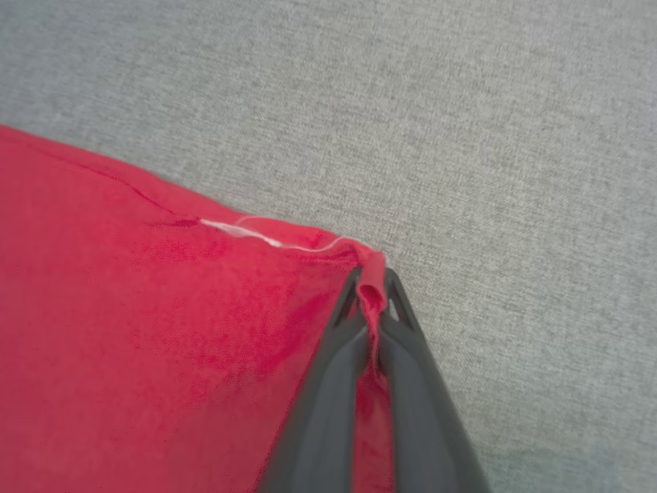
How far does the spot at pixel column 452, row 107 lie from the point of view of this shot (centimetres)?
I'd say 12.4 cm.

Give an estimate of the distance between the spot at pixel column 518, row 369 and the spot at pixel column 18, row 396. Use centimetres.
Approximately 16.6 cm.

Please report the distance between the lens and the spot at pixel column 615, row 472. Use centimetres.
It's 9.9 cm away.

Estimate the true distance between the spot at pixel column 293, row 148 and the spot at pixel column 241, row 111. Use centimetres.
Around 2.5 cm, point to point.

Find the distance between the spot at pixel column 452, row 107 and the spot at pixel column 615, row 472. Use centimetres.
approx 13.9 cm

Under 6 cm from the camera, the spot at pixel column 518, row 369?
No.

